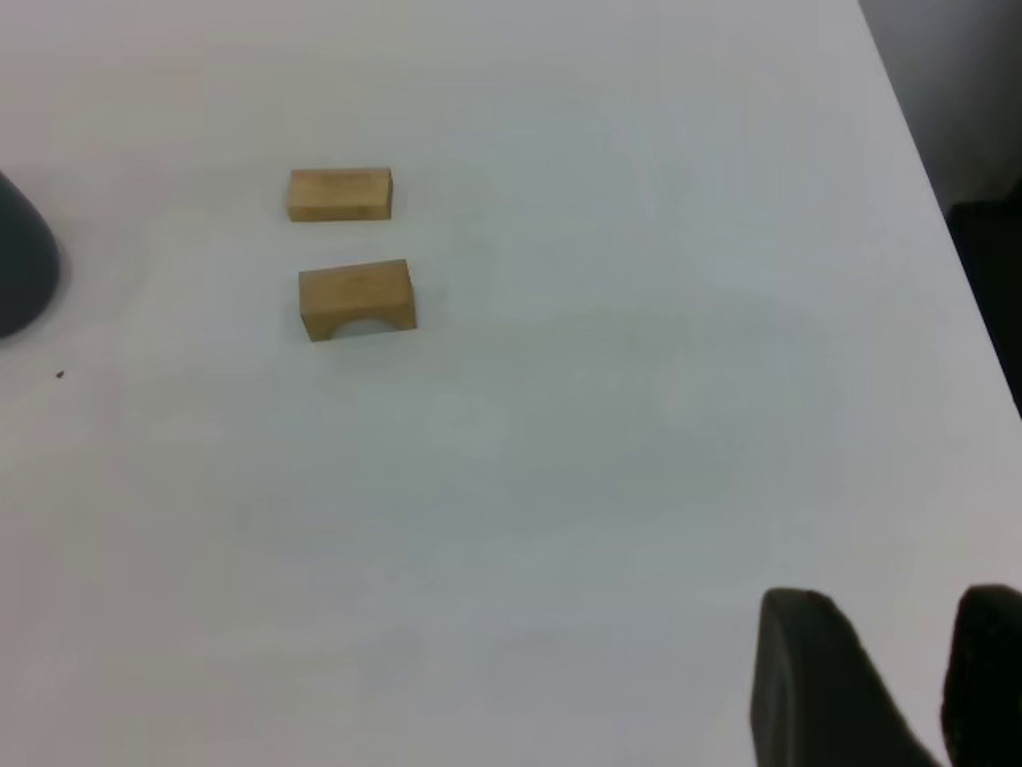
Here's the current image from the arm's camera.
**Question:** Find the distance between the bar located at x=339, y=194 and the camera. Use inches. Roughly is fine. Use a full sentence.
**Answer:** The distance from the camera to the bar located at x=339, y=194 is 22 inches.

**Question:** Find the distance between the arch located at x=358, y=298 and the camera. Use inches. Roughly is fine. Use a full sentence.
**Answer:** The distance from the camera to the arch located at x=358, y=298 is 21 inches.

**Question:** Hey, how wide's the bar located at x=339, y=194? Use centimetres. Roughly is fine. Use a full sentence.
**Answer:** Width-wise, the bar located at x=339, y=194 comes in at 3 centimetres.

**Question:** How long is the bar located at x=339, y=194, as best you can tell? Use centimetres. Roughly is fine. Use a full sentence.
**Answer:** Along its longest axis, the bar located at x=339, y=194 measures 6 centimetres.

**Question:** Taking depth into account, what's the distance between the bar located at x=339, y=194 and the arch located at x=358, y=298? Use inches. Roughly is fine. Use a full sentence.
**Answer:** As the crow flies, the bar located at x=339, y=194 to the arch located at x=358, y=298 is 3 inches.

